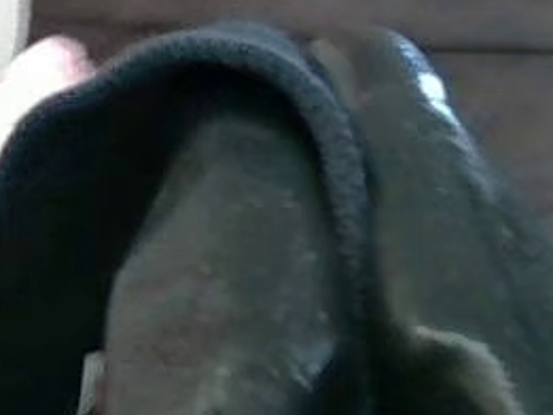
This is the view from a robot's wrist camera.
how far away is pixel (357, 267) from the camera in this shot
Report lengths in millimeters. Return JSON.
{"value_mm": 60}
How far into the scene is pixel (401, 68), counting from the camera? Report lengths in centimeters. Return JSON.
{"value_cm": 7.5}
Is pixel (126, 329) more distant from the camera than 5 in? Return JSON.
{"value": false}
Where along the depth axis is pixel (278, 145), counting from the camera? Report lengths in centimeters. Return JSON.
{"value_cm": 6.6}
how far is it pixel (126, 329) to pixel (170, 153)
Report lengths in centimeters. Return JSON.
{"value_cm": 2.0}
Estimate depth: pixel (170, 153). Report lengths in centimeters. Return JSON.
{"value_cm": 7.2}
